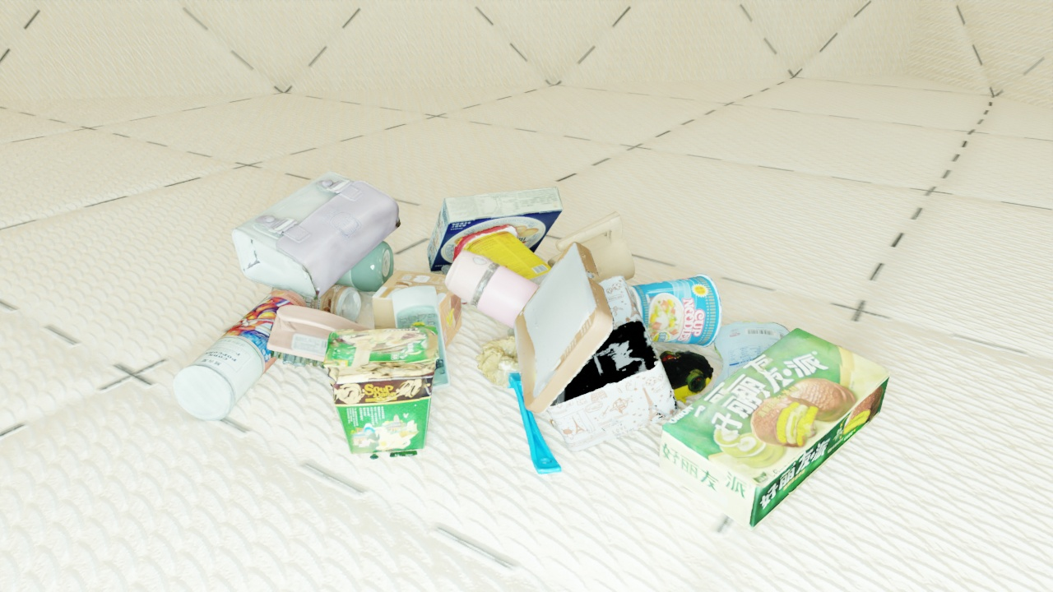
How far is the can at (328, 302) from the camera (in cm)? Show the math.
Opposite edges: (273, 288), (359, 314)
Actual span across the line of sight ≈ 12.7 cm
Span in the image = sqrt((359 - 273)^2 + (314 - 288)^2) = 90 px
Focal length ≈ 750 px
Depth = focal length * actual span / span in the image = 750 * 12.7 / 90 = 105.8 cm
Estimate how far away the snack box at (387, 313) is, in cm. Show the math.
Opposite edges: (372, 308), (461, 308)
Actual span across the line of sight ≈ 11.9 cm
Span in the image = 461 - 372 = 89 px
Depth = focal length * actual span / span in the image = 750 * 11.9 / 89 = 100.3 cm
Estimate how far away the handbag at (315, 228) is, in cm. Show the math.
Opposite edges: (249, 279), (387, 195)
Actual span across the line of sight ≈ 23.0 cm
Span in the image = sqrt((387 - 249)^2 + (279 - 195)^2) = 162 px
Depth = focal length * actual span / span in the image = 750 * 23.0 / 162 = 106.5 cm
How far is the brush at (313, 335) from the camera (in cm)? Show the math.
Opposite edges: (280, 307), (362, 329)
Actual span across the line of sight ≈ 10.3 cm
Span in the image = sqrt((362 - 280)^2 + (329 - 307)^2) = 85 px
Depth = focal length * actual span / span in the image = 750 * 10.3 / 85 = 90.9 cm
